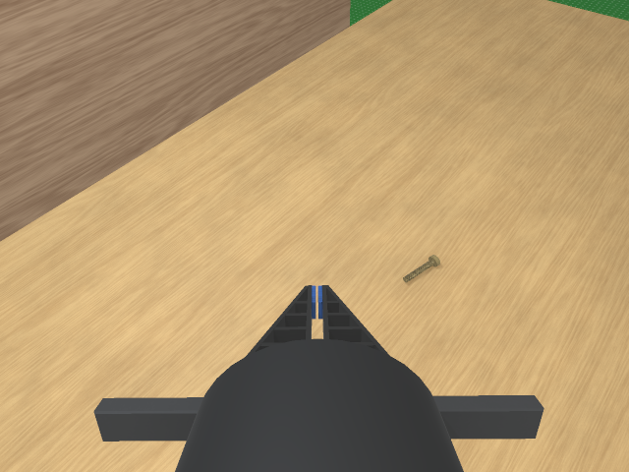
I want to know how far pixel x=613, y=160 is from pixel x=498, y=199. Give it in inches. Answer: 5.0 in.
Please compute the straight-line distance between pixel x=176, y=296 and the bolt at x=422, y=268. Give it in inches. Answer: 7.8 in.
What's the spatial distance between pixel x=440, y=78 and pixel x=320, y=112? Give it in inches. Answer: 6.2 in.
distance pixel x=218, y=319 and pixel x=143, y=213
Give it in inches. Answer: 5.5 in.
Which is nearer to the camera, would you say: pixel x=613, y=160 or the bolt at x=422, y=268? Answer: The bolt at x=422, y=268.
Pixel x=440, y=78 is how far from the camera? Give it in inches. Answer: 17.1 in.
